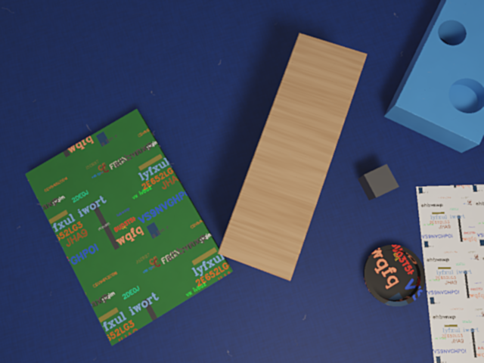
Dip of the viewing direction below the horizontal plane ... 80 degrees
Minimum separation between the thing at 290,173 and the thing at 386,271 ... 0.078 meters
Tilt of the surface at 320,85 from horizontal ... 0 degrees
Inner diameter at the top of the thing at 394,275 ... 0.054 meters
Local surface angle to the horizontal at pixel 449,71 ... 0 degrees
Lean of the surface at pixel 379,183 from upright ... 90 degrees
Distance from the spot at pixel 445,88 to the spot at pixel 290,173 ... 0.207 meters
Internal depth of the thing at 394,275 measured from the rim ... 0.007 meters
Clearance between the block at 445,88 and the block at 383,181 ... 0.059 meters
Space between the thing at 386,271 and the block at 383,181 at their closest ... 0.051 meters
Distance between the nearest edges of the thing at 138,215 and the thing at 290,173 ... 0.004 meters
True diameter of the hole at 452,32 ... 0.030 meters
